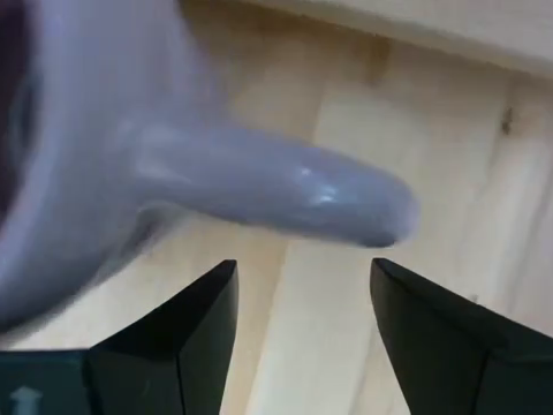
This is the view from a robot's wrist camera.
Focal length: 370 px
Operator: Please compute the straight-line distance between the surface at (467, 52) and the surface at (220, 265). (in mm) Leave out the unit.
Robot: 96
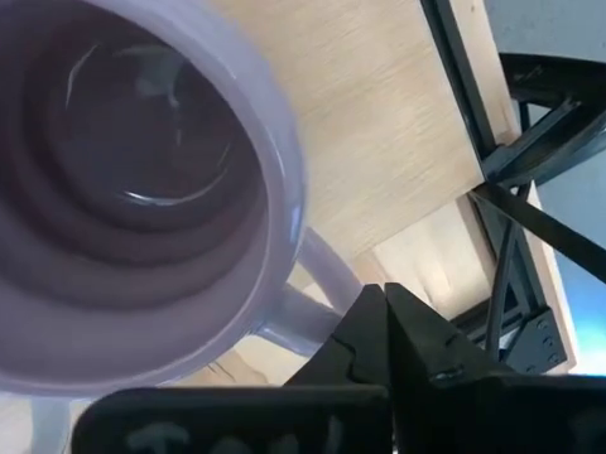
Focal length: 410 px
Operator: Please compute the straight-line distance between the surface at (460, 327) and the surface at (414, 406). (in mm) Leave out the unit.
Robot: 238
